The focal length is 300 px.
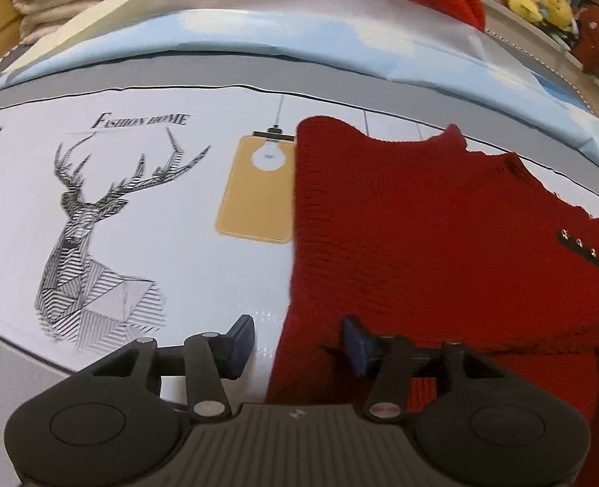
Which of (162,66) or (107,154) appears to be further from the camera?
(162,66)

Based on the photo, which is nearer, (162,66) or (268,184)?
(268,184)

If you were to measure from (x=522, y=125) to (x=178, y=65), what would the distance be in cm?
57.4

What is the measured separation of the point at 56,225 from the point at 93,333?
0.116 m

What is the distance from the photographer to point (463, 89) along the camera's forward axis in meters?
0.390

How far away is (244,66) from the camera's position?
0.350 meters

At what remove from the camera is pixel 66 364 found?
156mm

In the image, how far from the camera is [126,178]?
239mm

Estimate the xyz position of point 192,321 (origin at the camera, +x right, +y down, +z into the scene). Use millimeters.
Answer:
(-73, 52, 189)

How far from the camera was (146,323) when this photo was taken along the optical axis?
0.183 meters

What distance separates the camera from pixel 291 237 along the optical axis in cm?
22.9

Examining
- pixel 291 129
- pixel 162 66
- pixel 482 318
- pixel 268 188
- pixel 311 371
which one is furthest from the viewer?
pixel 162 66

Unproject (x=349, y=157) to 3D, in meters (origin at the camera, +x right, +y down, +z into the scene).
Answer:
(0.044, -0.076, 0.254)

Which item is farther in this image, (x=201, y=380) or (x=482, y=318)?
(x=482, y=318)

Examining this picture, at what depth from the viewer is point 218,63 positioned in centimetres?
35.0

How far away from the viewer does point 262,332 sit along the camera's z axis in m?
0.192

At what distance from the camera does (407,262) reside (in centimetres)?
19.8

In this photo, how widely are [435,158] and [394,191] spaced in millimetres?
80

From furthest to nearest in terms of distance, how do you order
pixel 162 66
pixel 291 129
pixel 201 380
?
1. pixel 162 66
2. pixel 291 129
3. pixel 201 380

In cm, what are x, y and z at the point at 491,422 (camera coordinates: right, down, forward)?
(4.3, 3.9, 4.7)

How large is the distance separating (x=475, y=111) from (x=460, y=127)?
84mm

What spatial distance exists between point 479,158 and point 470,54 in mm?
365

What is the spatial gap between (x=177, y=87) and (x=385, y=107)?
0.260 metres
